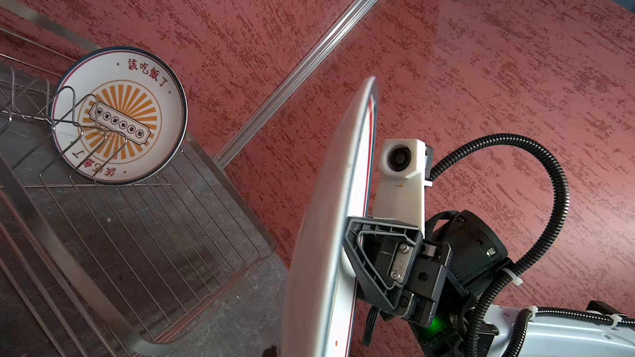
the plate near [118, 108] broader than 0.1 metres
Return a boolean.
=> True
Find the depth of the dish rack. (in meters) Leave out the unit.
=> 0.319
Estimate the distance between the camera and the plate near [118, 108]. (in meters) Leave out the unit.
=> 0.353
